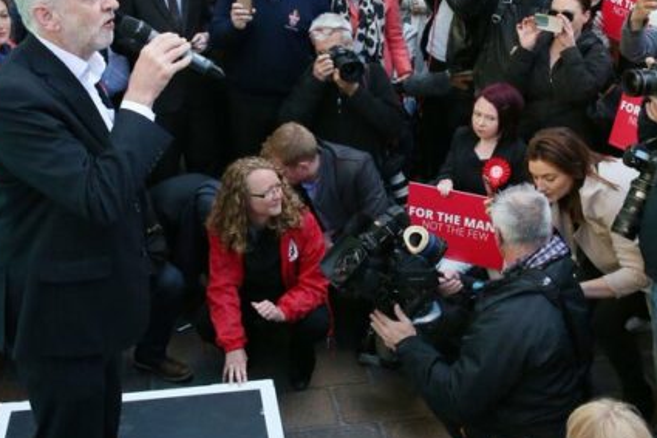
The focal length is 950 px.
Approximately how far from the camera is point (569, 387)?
3752 millimetres

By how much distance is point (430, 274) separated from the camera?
394 cm

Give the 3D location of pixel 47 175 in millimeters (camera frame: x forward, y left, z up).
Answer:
(2507, 742, 116)

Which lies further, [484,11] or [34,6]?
[484,11]

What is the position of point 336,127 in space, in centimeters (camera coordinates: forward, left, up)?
(542, -4, 52)

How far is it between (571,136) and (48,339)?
258 centimetres

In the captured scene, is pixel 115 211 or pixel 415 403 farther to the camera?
pixel 415 403

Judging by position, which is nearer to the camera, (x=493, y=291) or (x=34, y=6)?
(x=34, y=6)

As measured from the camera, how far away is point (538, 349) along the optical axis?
359 centimetres

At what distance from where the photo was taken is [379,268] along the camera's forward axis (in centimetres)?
402

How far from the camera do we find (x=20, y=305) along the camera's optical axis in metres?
2.78

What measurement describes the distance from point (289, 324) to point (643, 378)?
68.3 inches

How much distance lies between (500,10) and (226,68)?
5.38ft

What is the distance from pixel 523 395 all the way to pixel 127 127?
75.7 inches

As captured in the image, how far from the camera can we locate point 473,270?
4.78 m

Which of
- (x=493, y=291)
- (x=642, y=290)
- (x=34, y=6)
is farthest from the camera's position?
(x=642, y=290)

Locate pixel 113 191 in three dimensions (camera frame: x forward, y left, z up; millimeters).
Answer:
(2528, 570, 76)

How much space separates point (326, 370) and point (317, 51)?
1.72 m

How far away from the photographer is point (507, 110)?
4.86 m

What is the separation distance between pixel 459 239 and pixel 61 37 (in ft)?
8.23

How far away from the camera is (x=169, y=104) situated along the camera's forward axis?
5680 millimetres

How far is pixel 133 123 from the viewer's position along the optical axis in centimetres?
258

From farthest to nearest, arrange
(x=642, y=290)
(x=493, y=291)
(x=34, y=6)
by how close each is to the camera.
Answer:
(x=642, y=290), (x=493, y=291), (x=34, y=6)
